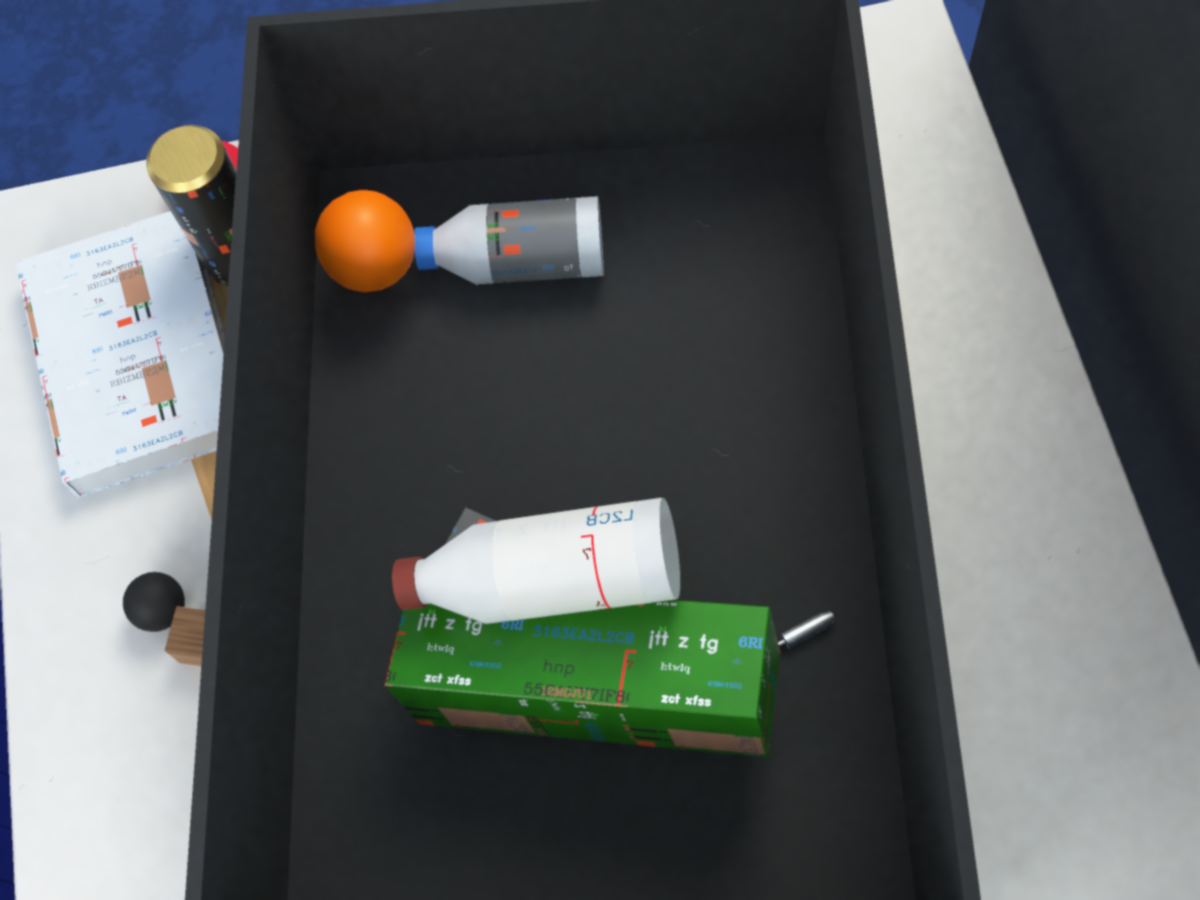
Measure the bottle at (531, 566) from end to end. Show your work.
True span ≈ 16.5 cm
Edges: (393, 586), (676, 547)
Apparent span = sqrt((676 - 393)^2 + (586 - 547)^2) = 286 px
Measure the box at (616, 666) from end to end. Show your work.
True span ≈ 22.6 cm
Edges: (394, 646), (776, 682)
Apparent span = sqrt((776 - 394)^2 + (682 - 646)^2) = 384 px
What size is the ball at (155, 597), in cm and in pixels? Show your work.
True span ≈ 3.9 cm
Edges: (135, 626), (170, 576)
Apparent span = sqrt((170 - 135)^2 + (626 - 576)^2) = 61 px
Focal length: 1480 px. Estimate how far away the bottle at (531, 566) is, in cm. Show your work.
Distance from the camera = focal length * true span / apparent span = 1480 * 16.5 / 286 = 85.4 cm
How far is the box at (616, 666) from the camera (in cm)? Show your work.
Distance from the camera = focal length * true span / apparent span = 1480 * 22.6 / 384 = 87.1 cm
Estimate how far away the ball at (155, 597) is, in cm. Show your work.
Distance from the camera = focal length * true span / apparent span = 1480 * 3.9 / 61 = 94.6 cm
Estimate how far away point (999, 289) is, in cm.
105.3
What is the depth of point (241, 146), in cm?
93.8
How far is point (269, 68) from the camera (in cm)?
99.5
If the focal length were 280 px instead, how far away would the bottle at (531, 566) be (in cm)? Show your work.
Distance from the camera = focal length * true span / apparent span = 280 * 16.5 / 286 = 16.2 cm
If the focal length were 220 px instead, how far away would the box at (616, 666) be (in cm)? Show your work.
Distance from the camera = focal length * true span / apparent span = 220 * 22.6 / 384 = 12.9 cm
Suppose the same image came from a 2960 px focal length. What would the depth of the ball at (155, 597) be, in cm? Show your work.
Distance from the camera = focal length * true span / apparent span = 2960 * 3.9 / 61 = 189.2 cm
